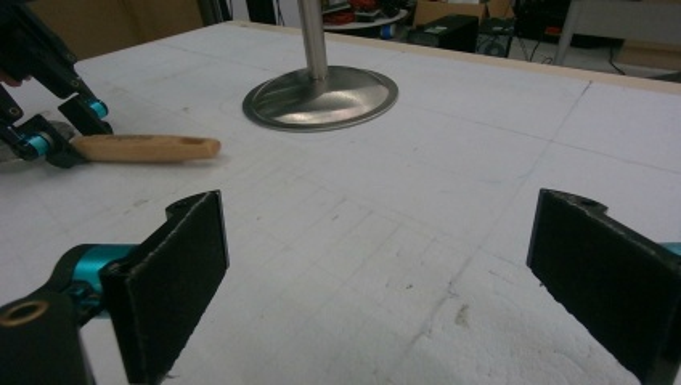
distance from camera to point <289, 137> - 27.8 cm.
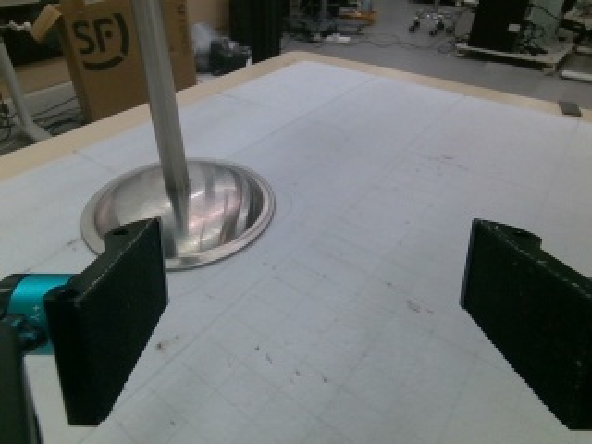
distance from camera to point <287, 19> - 360.3 cm.
